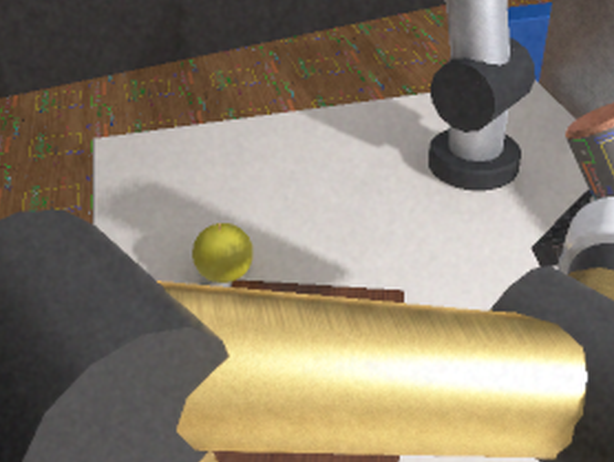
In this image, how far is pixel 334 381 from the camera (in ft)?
1.050

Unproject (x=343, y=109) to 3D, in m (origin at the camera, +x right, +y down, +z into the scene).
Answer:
(0.062, -0.207, 1.297)

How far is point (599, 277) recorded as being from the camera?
0.437 metres

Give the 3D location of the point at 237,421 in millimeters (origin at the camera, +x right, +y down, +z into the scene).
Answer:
(-28, 76, 310)

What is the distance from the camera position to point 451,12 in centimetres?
99.7

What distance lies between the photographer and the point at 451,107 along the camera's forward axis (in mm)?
1048

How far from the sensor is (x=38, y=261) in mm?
299

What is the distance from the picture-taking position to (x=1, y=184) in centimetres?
249.9

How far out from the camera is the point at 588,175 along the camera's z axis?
25.48 inches

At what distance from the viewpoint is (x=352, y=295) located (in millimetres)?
932

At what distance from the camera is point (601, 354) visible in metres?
0.365
